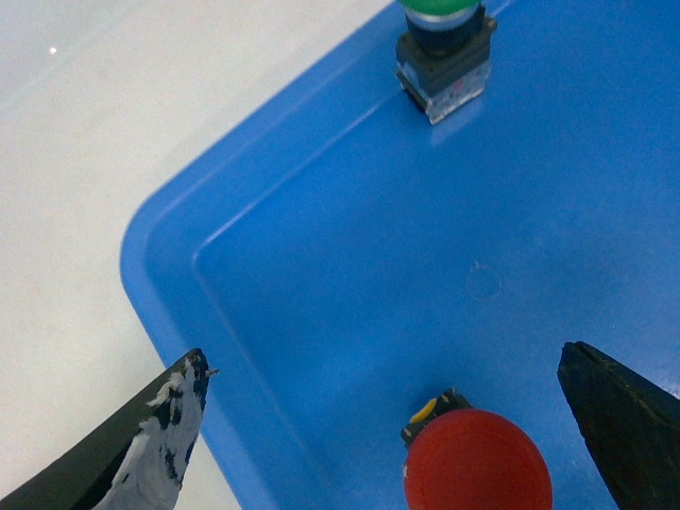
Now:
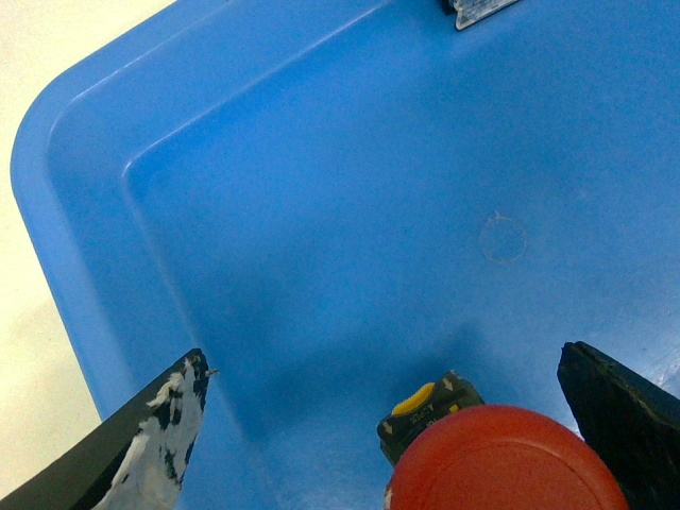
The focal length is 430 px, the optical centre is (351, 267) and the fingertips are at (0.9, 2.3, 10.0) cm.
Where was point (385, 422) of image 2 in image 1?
[405, 428]
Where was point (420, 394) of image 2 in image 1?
[428, 407]
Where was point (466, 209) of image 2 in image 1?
[454, 262]
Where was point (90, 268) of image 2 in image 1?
[181, 332]
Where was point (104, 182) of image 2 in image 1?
[182, 271]
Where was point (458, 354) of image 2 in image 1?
[458, 374]
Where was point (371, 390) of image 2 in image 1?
[396, 407]
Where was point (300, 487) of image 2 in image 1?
[352, 485]
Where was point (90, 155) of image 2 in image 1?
[170, 253]
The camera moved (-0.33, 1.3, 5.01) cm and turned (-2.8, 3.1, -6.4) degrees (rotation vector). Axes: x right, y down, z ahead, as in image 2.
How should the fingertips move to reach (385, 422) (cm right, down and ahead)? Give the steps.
Match in image 1: (405, 428)
Lens distortion: small
Without the rotation = (405, 428) rotated by (2.8, -3.1, 6.4) degrees = (364, 407)
Shift in x = 364 − 385 = -21 px
Pixels from centre = 364 − 351 = 13 px
Depth = (focal length × move right − pixels from centre × move ahead) ÷ shift = (430 × (-0.33) − 13 × 5.01) ÷ (-21) = (-141.9 − 65.13) ÷ (-21) = -207.03 ÷ (-21) = 9.9 cm
Right of the camera = (x − centre x) × depth ÷ focal length = (385 − 351) × 9.9 ÷ 430 = 0.8 cm
Down from the camera = (y − centre y) × depth ÷ focal length = (422 − 267) × 9.9 ÷ 430 = 3.6 cm
Offset = (right, down, depth) − fingertips = (0.8, 3.6, 9.9) − (0.9, 2.3, 10.0) = (-0.1, 1.3, -0.1) cm
Between the fingers? maybe
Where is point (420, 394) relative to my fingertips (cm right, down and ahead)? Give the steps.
Match in image 1: (428, 407)
Lens distortion: small
Without the rotation = (428, 407) rotated by (2.8, -3.1, 6.4) degrees = (389, 389)
Shift in x = 389 − 420 = -31 px
Pixels from centre = 389 − 351 = 38 px
Depth = (focal length × move right − pixels from centre × move ahead) ÷ shift = (430 × (-0.33) − 38 × 5.01) ÷ (-31) = (-141.9 − 190.38) ÷ (-31) = -332.28 ÷ (-31) = 10.7 cm
Right of the camera = (x − centre x) × depth ÷ focal length = (420 − 351) × 10.7 ÷ 430 = 1.7 cm
Down from the camera = (y − centre y) × depth ÷ focal length = (394 − 267) × 10.7 ÷ 430 = 3.2 cm
Offset = (right, down, depth) − fingertips = (1.7, 3.2, 10.7) − (0.9, 2.3, 10.0) = (0.8, 0.9, 0.7) cm
Between the fingers? maybe
